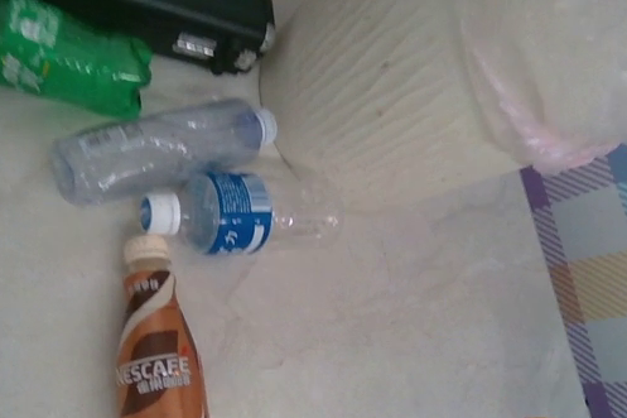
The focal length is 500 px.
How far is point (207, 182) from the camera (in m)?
0.360
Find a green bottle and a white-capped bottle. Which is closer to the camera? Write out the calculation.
Green bottle: pixel (10, 37), depth ≈ 30.7 cm
White-capped bottle: pixel (278, 206), depth ≈ 37.7 cm
Depths: 30.7 < 37.7
Closer to the camera: green bottle
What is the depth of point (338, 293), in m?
0.468
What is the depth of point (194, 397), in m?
0.316
